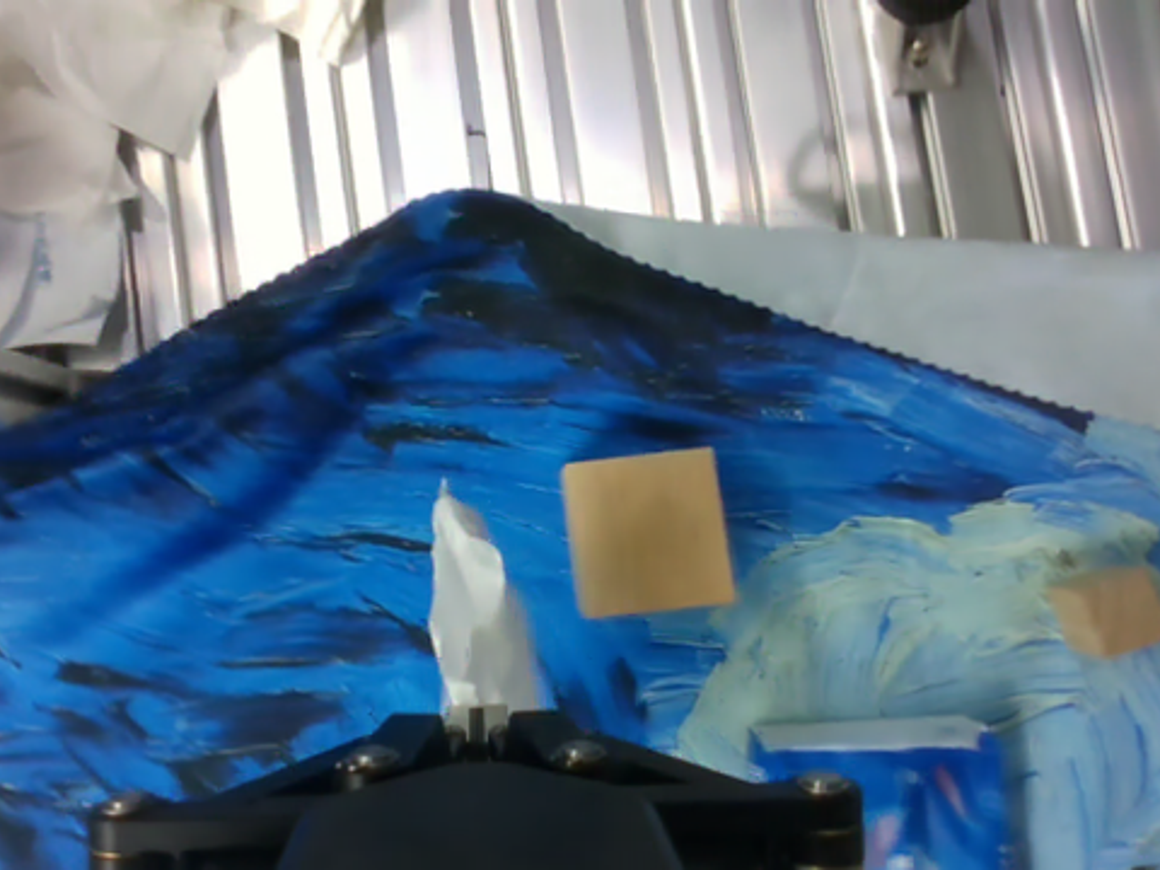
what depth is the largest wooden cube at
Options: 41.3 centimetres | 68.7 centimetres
41.3 centimetres
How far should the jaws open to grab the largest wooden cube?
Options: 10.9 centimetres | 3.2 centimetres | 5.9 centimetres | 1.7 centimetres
5.9 centimetres
